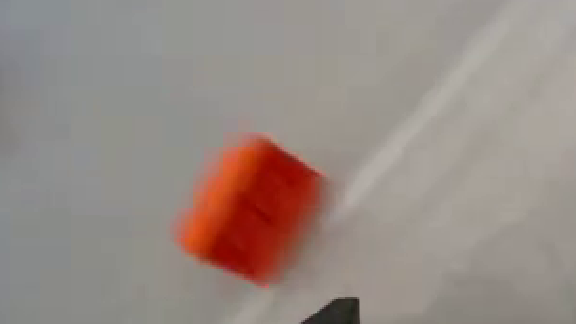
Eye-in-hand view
**Question:** Tell me the distance from the viewpoint to the orange block at (250, 206). Report lengths in cm. Just the number.
**Answer:** 22.4

**Question:** Camera distance of pixel (180, 313) (cm)? Just the number.
**Answer:** 25.2

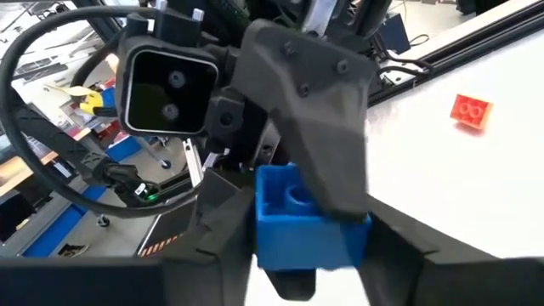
**Question:** Tell me the distance from the viewpoint to the blue block at (303, 223). Report lengths in cm. Just the number.
**Answer:** 8.0

**Question:** Camera distance of pixel (506, 148) (cm)? Just the number.
**Answer:** 29.5

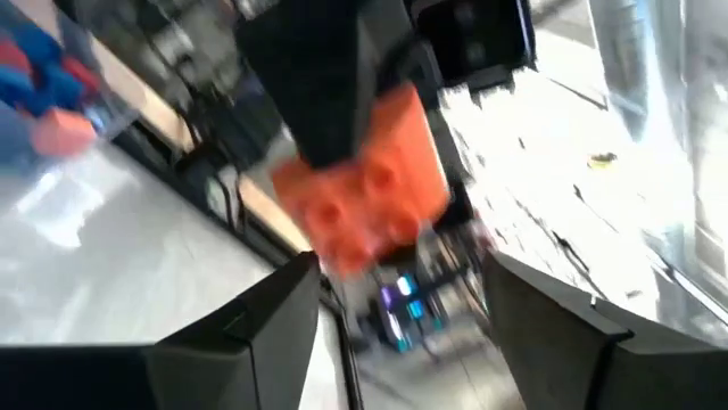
**Question:** Tell me the distance from the viewpoint to the block at (370, 188). Report lengths in cm. Just the number.
**Answer:** 9.0

**Question:** Camera distance of pixel (538, 146) (cm)? Just the number.
**Answer:** 362.2

